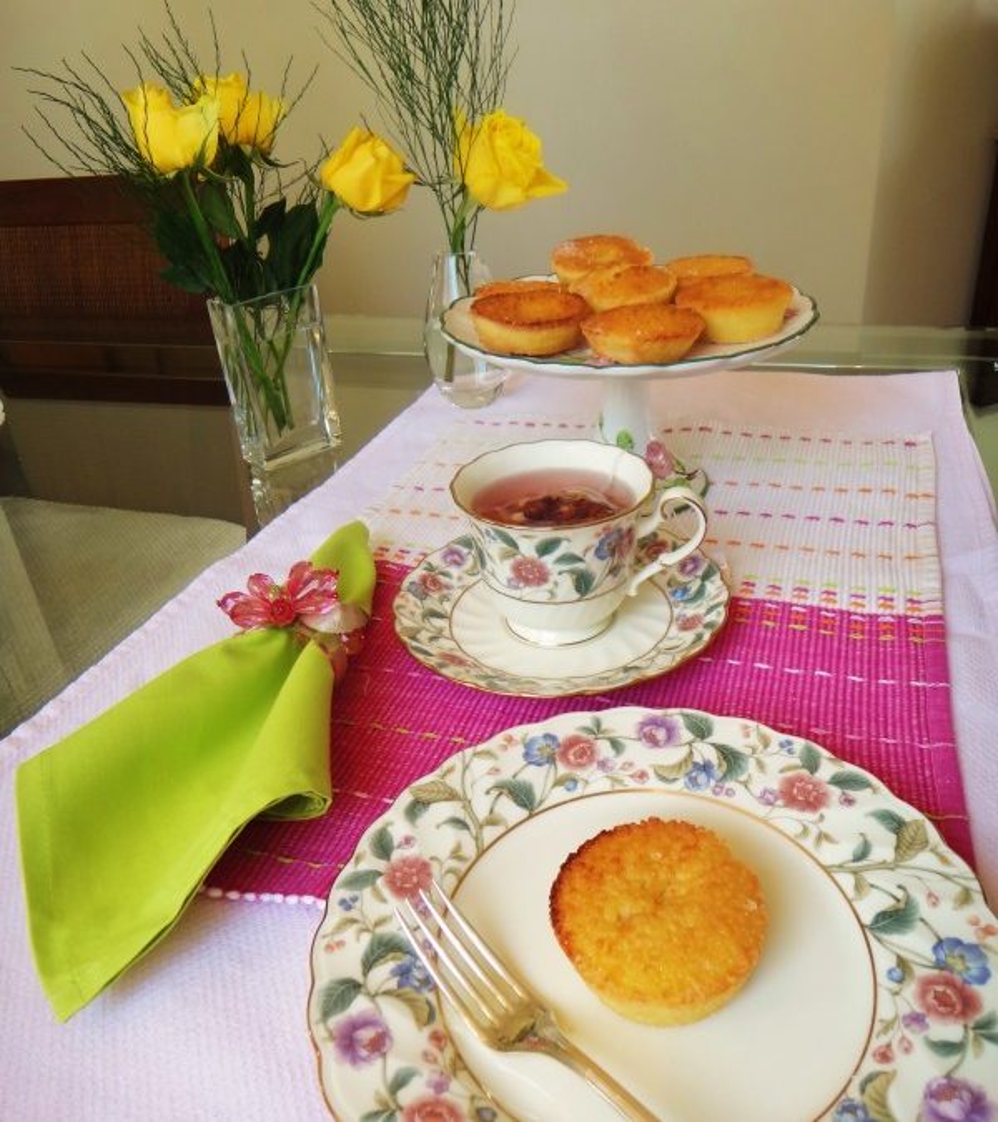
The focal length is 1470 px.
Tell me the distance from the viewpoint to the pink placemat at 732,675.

approx. 0.684 metres

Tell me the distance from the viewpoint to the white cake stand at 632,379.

approx. 0.839 metres

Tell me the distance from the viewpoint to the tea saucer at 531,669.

approx. 0.684 metres

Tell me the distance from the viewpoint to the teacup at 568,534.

approx. 0.671 metres

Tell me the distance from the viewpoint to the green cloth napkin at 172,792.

approx. 0.622 metres

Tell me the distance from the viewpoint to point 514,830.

approx. 0.586 metres

